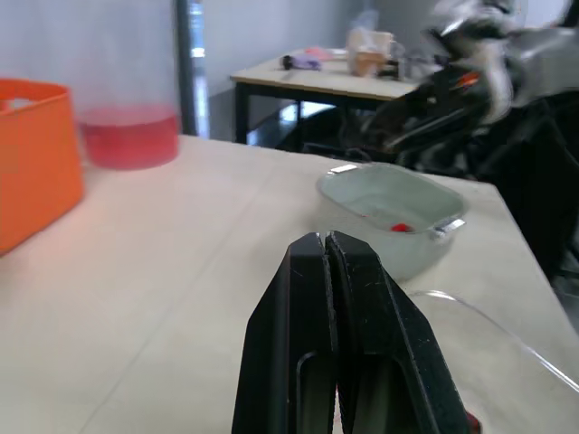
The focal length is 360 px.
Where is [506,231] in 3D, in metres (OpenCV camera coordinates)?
(0.300, 0.020, 0.510)

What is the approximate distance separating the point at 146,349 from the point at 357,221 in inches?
8.84

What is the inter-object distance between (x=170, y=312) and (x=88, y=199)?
279 mm

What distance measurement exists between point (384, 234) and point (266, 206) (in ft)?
0.713

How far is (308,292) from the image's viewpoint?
0.068 m

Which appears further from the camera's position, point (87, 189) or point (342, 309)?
point (87, 189)

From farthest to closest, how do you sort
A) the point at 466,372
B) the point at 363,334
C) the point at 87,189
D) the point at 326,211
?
1. the point at 87,189
2. the point at 326,211
3. the point at 466,372
4. the point at 363,334

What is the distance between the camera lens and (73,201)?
1.574 ft

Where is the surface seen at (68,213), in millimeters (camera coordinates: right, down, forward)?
(-301, -5, 479)

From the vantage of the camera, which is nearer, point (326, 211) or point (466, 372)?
point (466, 372)

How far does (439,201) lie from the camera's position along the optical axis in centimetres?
44.8

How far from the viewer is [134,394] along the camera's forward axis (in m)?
0.267

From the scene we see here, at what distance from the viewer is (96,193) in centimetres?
53.7

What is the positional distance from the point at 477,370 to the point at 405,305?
0.291 m

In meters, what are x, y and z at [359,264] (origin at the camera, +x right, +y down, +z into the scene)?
(0.013, 0.009, 0.073)

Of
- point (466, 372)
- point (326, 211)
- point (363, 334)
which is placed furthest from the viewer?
point (326, 211)

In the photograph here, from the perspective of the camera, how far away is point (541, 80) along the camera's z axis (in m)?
0.317

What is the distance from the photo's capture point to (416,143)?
0.300m

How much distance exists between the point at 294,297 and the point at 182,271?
350mm

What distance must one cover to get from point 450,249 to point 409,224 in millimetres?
59

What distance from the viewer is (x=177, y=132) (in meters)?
0.676

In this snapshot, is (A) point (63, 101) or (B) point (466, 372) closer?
(B) point (466, 372)

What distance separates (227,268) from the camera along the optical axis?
401 mm
